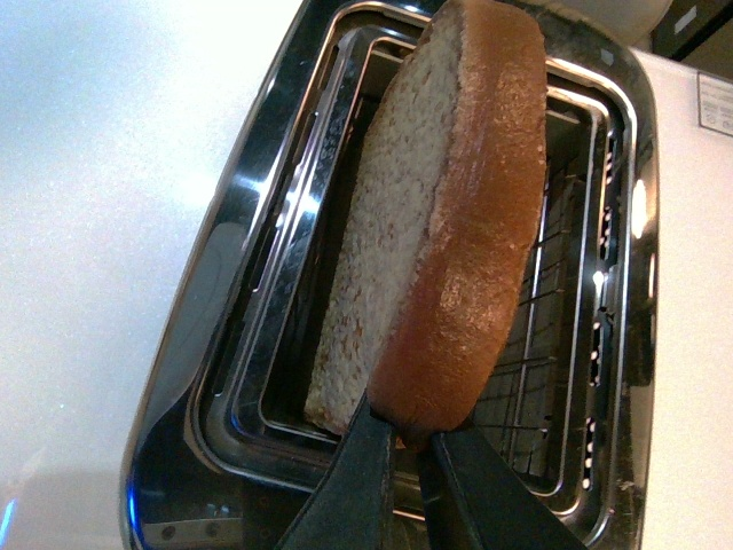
Prompt: From where the camera sits, does the spot at pixel <594, 50> lie nearer than the spot at pixel <45, 124>?
Response: Yes.

Prompt: At what distance from the camera does the spot at pixel <391, 203> appear in cm? Leave out the unit.
Response: 10.8

Prompt: Measure how far the spot at pixel <45, 124> and the spot at pixel <282, 48> are from each other. [cm] Leave out the unit.
Response: 26.5

Prompt: The spot at pixel <592, 313> or the spot at pixel <307, 489>, which one's closer?
Response: spot at pixel <307, 489>

Prompt: Which is the more faraway one, the spot at pixel <703, 305> or the spot at pixel <282, 48>?
Response: spot at pixel <703, 305>

Prompt: Please compute the straight-line distance between the spot at pixel <391, 203> and the spot at pixel <592, 313>. [cm] Leave out the unit.
Response: 8.8

Prompt: How distant is the spot at pixel <307, 489> from the spot at pixel <703, 305> in cm? Leave out the unit.
Response: 41.5

